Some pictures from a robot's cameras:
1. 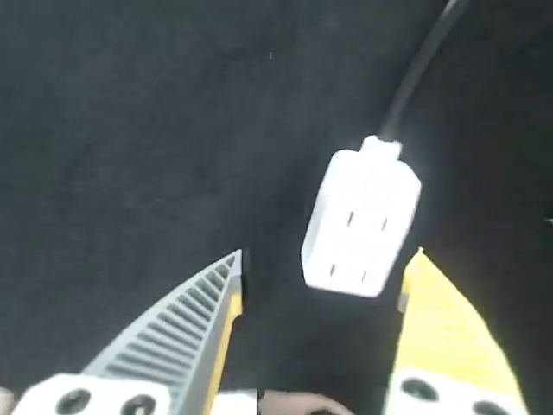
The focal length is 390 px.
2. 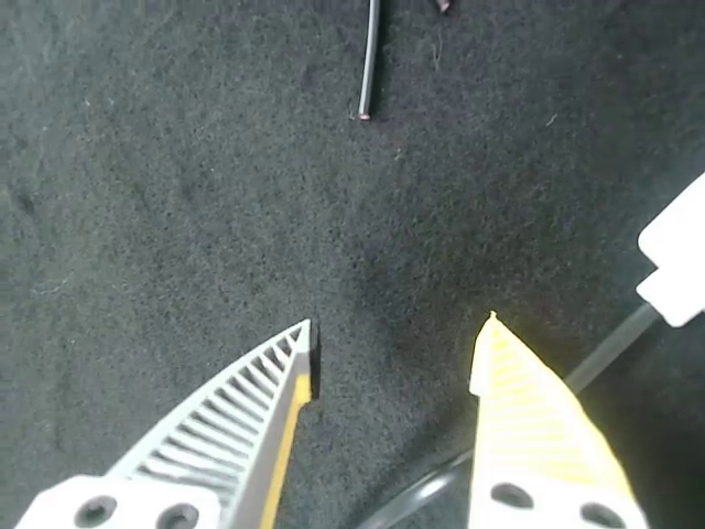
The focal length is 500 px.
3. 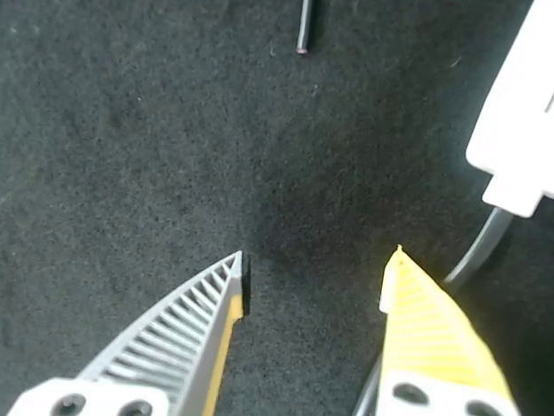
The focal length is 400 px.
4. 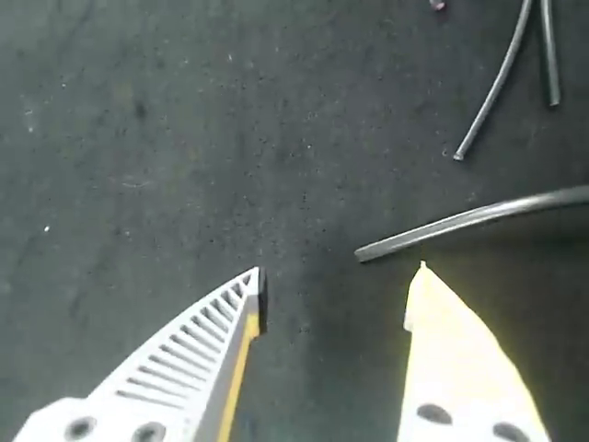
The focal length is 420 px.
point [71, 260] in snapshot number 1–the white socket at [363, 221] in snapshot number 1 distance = 0.118 m
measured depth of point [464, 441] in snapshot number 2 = 0.136 m
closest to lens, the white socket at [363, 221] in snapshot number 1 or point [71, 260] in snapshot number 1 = the white socket at [363, 221] in snapshot number 1
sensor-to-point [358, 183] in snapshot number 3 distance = 0.121 m
